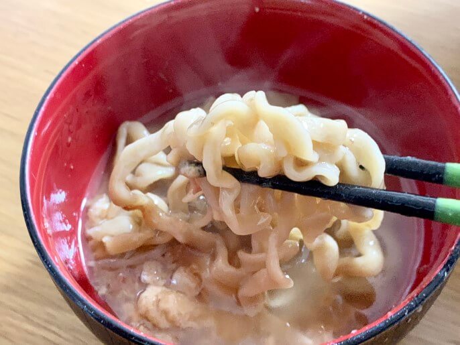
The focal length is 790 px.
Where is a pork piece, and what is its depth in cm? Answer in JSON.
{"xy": [172, 309], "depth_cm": 20.0}
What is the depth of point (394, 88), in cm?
22.9
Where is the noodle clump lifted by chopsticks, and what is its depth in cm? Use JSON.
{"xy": [235, 205], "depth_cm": 19.3}
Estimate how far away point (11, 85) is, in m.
0.25
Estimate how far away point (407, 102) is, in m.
0.23
